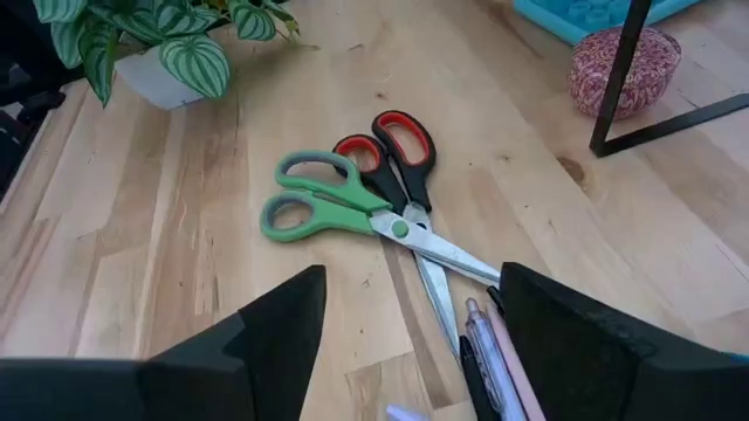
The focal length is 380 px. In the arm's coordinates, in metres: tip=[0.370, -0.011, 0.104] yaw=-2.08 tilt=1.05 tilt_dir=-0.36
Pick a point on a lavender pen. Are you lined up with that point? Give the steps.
Lavender pen: pixel (497, 380)
Where the gripper would land if it went straight down: (451, 380)
Offset right in the picture ≈ 0.023 m
Offset up in the picture ≈ -0.003 m
Picture right, in the arm's axes = (cos(yaw), sin(yaw)) = (cos(-2.08), sin(-2.08)) = (-0.487, -0.873)
Picture up, in the arm's axes = (-sin(yaw), cos(yaw)) = (0.873, -0.487)
Move = offset right × picture right + offset up × picture up = 0.023 × (-0.487, -0.873) + (-0.003) × (0.873, -0.487) = (-0.014, -0.019) m
New position = tip + move = (0.370, -0.011) + (-0.014, -0.019) = (0.356, -0.030) m
Distance to move = √((-0.014)² + (-0.019)²) = 0.024 m
Lined up (within 0.02 m)? 0.024 ≥ 0.02, so no
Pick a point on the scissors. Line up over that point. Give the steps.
Scissors: pixel (412, 206)
Where the gripper would land if it went straight down: (451, 380)
Offset right in the picture ≈ -0.013 m
Offset up in the picture ≈ 0.110 m
Picture right, in the arm's axes = (cos(yaw), sin(yaw)) = (cos(-2.08), sin(-2.08)) = (-0.487, -0.873)
Picture up, in the arm's axes = (-sin(yaw), cos(yaw)) = (0.873, -0.487)
Move = offset right × picture right + offset up × picture up = -0.013 × (-0.487, -0.873) + 0.110 × (0.873, -0.487) = (0.102, -0.042) m
New position = tip + move = (0.370, -0.011) + (0.102, -0.042) = (0.472, -0.053) m
Distance to move = √(0.102² + (-0.042)²) = 0.110 m
Lined up already (within 0.02 m)? 0.110 ≥ 0.02, so no
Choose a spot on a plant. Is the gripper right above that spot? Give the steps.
Plant: pixel (167, 23)
Where the gripper would land if it went straight down: (451, 380)
Offset right in the picture ≈ -0.198 m
Offset up in the picture ≈ 0.274 m
Picture right, in the arm's axes = (cos(yaw), sin(yaw)) = (cos(-2.08), sin(-2.08)) = (-0.487, -0.873)
Picture up, in the arm's axes = (-sin(yaw), cos(yaw)) = (0.873, -0.487)
Move = offset right × picture right + offset up × picture up = -0.198 × (-0.487, -0.873) + 0.274 × (0.873, -0.487) = (0.336, 0.039) m
New position = tip + move = (0.370, -0.011) + (0.336, 0.039) = (0.706, 0.028) m
Distance to move = √(0.336² + 0.039²) = 0.338 m
Lined up (within 0.02 m)? 0.338 ≥ 0.02, so no
